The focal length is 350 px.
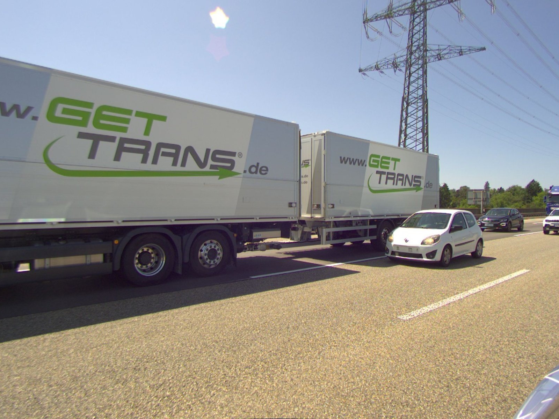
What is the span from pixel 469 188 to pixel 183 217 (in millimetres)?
44183

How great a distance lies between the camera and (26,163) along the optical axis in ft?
17.9

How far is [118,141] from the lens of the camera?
6.19 metres

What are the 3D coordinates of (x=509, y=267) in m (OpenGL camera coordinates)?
(5.71, -1.40, -8.67)

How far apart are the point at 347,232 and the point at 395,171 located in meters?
2.70

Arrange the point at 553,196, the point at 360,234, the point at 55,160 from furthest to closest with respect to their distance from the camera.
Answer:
1. the point at 553,196
2. the point at 360,234
3. the point at 55,160

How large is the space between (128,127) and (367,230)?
8.60 meters

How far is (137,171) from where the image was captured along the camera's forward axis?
6401 millimetres

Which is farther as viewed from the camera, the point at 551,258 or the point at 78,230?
the point at 551,258

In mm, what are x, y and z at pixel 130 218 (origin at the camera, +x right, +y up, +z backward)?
(-2724, -155, -6307)

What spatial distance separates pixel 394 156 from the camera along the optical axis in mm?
12192

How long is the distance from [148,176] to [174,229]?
144 centimetres

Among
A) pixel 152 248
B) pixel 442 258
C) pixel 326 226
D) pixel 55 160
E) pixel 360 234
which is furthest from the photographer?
pixel 360 234

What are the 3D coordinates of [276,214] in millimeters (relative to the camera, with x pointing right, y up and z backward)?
(-69, -128, -8632)

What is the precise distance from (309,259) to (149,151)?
5470 millimetres

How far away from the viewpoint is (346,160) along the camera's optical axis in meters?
10.5

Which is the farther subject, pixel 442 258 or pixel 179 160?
pixel 442 258

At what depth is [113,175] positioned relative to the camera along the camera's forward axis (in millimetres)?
6137

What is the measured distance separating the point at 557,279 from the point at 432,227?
114 inches

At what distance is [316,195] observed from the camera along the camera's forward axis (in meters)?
10.2

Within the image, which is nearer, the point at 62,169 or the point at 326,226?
the point at 62,169

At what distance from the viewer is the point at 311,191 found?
10287 millimetres

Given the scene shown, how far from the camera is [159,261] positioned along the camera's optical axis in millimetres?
7013
